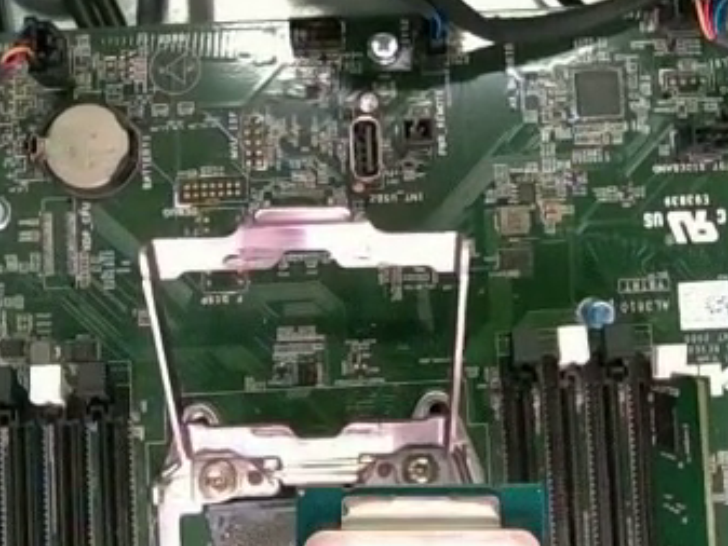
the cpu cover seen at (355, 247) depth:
20 cm
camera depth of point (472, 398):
20 cm
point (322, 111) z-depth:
21 cm
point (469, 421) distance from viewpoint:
20 cm
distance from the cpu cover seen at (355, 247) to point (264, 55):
5 cm
